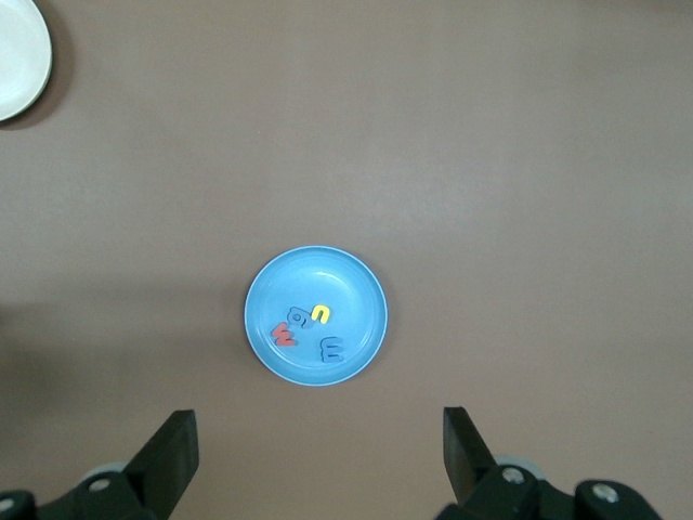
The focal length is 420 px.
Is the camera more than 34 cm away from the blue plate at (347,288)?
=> yep
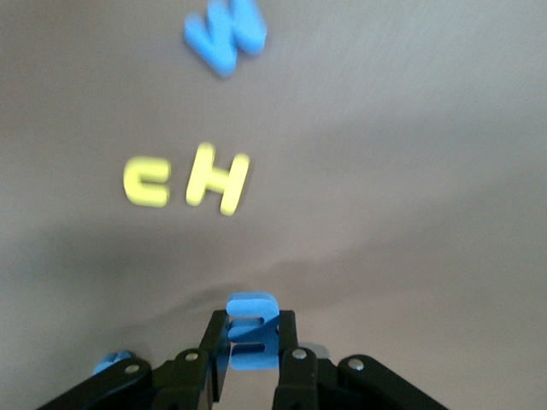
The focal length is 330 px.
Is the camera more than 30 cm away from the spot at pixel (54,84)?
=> nope
